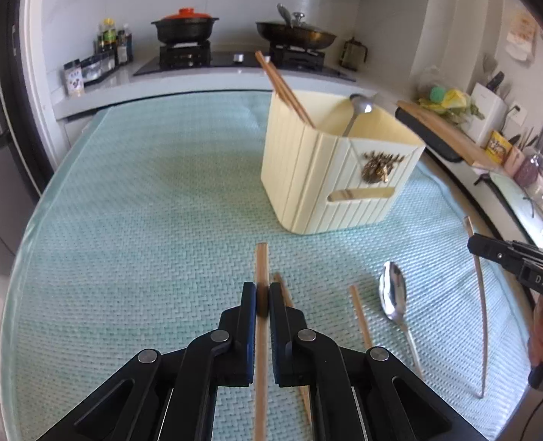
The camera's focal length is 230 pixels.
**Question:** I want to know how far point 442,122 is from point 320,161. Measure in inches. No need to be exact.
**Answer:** 26 in

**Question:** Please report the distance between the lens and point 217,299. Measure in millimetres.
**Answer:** 198 mm

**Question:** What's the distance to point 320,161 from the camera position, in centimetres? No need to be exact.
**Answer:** 19 cm

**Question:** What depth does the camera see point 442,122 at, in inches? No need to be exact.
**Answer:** 21 in

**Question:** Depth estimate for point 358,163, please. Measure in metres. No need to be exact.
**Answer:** 0.20 m

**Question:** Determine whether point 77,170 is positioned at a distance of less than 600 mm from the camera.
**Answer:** Yes

